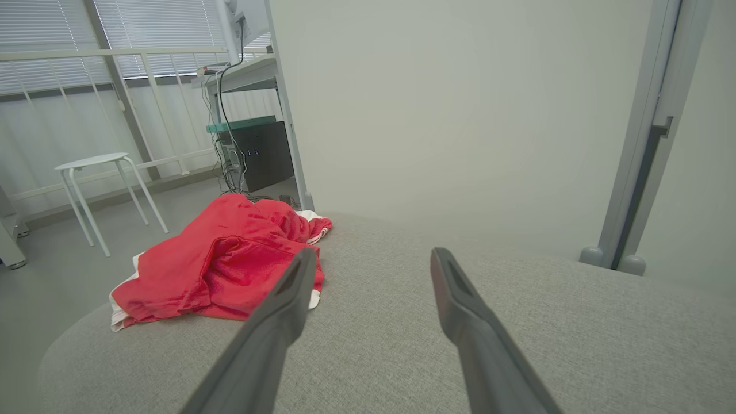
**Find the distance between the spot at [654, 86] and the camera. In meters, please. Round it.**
0.44 m

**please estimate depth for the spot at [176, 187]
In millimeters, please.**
2406 mm

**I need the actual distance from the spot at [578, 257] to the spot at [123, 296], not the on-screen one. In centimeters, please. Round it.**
80 cm

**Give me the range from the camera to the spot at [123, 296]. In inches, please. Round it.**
13 in

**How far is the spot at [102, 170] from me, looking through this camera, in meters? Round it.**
2.14 m

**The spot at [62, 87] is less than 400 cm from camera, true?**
Yes

